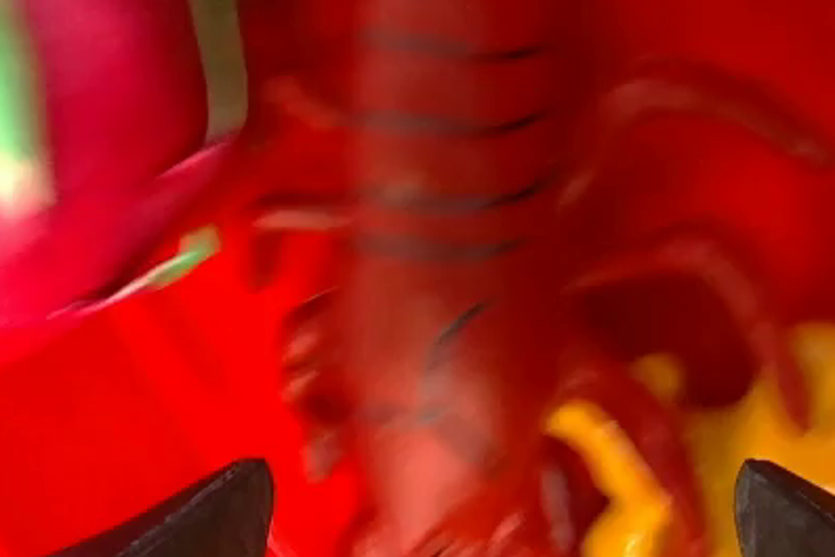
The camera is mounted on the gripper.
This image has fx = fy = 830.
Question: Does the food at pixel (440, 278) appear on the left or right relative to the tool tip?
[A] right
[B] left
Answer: [B]

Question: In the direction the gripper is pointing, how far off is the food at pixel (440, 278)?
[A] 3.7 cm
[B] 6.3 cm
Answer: [A]

